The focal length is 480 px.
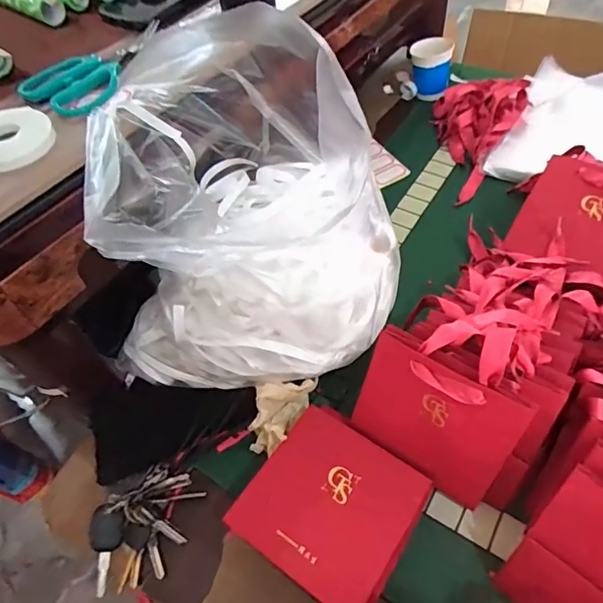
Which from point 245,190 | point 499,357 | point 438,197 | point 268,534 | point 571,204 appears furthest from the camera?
point 438,197

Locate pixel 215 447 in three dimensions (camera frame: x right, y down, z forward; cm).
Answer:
(-9.0, 15.2, 50.8)

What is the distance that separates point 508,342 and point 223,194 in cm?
28.4

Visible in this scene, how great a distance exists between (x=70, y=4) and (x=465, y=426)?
2.030 feet

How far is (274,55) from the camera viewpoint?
444 millimetres

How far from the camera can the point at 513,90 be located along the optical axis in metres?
0.784

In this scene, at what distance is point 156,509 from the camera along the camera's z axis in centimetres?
48.2

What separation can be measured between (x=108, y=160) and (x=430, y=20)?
726 mm

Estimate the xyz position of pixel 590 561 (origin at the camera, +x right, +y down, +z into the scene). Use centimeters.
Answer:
(22.5, 20.2, 37.5)

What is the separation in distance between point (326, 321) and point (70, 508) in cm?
34.3

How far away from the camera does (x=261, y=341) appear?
0.437 meters

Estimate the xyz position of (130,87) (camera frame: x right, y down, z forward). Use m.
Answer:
(-0.161, -0.202, 0.458)

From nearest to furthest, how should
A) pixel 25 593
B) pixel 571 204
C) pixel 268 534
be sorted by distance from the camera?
1. pixel 268 534
2. pixel 571 204
3. pixel 25 593

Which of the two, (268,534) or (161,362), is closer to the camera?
(268,534)

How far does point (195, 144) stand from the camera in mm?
492

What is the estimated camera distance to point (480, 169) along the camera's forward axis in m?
0.723

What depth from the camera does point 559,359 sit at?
18.02 inches

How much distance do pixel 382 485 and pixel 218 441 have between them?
173 millimetres

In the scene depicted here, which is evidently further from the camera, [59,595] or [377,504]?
[59,595]

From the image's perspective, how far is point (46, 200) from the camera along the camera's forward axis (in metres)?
0.411

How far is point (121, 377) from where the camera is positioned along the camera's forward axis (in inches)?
21.48

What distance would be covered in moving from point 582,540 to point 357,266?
28.1 centimetres

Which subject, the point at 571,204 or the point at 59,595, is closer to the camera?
the point at 571,204
